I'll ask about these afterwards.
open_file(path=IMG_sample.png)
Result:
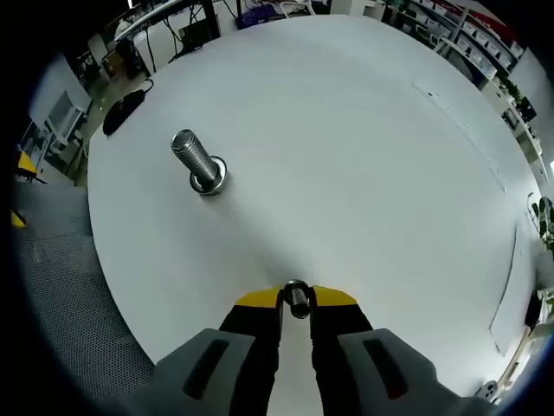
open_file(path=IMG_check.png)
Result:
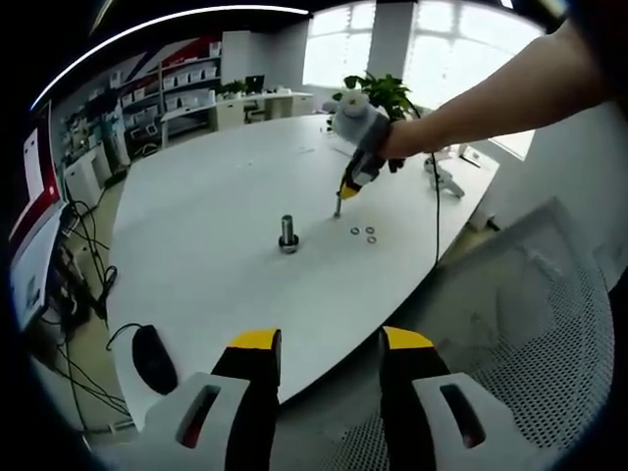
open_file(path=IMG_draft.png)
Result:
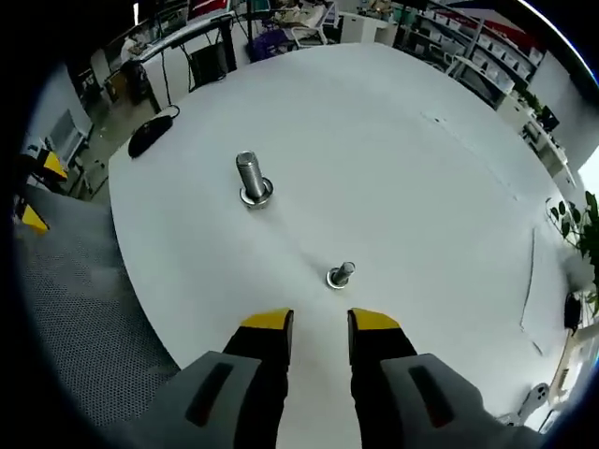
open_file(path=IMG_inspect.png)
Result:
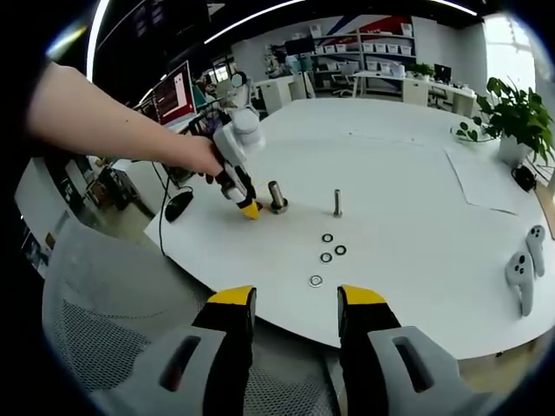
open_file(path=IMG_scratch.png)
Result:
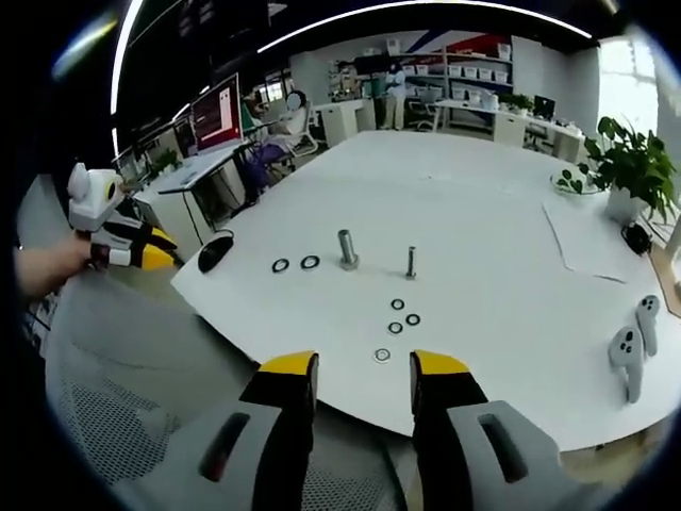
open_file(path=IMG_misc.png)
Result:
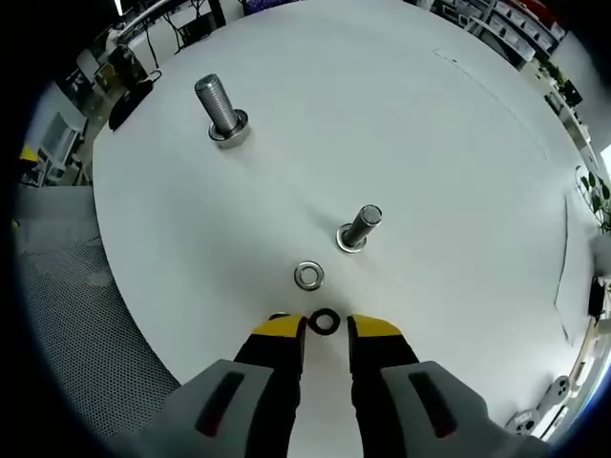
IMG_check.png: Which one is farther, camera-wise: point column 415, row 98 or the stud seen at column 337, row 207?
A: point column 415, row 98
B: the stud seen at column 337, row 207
A: point column 415, row 98
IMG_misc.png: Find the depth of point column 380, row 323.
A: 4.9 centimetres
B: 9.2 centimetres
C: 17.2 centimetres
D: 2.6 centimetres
B: 9.2 centimetres
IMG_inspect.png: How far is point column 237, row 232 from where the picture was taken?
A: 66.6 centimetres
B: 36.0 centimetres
B: 36.0 centimetres
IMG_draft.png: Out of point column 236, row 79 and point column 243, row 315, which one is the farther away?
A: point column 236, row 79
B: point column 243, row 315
A: point column 236, row 79
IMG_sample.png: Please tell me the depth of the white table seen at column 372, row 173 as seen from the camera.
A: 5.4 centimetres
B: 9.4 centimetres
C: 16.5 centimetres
C: 16.5 centimetres
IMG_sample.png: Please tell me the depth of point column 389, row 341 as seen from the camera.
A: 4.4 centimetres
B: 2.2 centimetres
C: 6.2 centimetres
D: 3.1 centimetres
A: 4.4 centimetres
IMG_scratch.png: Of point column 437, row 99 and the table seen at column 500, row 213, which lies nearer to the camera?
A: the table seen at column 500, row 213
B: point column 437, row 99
A: the table seen at column 500, row 213
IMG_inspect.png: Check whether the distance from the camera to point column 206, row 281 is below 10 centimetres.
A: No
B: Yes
A: No
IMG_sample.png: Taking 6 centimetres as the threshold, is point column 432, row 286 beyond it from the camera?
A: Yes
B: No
A: Yes
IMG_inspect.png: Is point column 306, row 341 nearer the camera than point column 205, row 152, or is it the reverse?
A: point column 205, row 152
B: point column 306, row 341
B: point column 306, row 341
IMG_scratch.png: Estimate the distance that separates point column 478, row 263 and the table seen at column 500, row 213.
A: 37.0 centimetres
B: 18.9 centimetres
B: 18.9 centimetres
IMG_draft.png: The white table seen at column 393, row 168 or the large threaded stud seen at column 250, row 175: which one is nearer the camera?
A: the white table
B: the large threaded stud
B: the large threaded stud
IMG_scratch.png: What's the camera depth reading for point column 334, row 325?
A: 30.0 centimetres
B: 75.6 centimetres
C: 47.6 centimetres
A: 30.0 centimetres
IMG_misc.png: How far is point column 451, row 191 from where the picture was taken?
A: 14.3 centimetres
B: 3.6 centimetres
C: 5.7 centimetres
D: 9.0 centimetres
A: 14.3 centimetres
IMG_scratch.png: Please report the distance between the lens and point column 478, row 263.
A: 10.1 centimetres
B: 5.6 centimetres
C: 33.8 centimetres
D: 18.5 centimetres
C: 33.8 centimetres
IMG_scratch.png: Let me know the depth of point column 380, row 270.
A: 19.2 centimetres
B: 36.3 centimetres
B: 36.3 centimetres
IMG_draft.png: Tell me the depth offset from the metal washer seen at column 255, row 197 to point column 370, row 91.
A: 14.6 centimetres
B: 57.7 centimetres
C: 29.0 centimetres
A: 14.6 centimetres
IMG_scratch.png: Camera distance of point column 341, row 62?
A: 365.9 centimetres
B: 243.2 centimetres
A: 365.9 centimetres
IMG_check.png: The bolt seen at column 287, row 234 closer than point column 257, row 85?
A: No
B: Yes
B: Yes
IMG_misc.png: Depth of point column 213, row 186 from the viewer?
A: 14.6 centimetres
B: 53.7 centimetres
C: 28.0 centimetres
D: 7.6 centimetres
A: 14.6 centimetres
